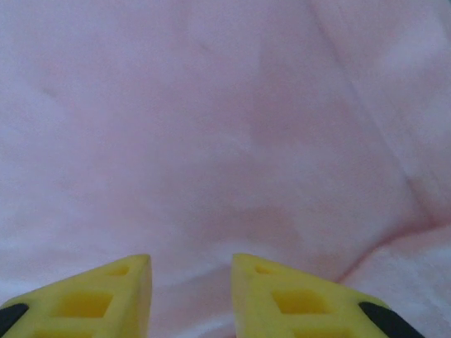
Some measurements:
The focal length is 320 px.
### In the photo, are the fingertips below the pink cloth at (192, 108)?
Yes.

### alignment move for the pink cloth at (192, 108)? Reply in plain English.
Translate 0.0 inches right and 1.5 inches up.

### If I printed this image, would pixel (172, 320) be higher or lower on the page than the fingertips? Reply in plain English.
In the image, pixel (172, 320) appears lower than the fingertips.

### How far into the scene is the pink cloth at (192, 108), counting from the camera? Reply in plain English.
I'd estimate 4.1 inches.

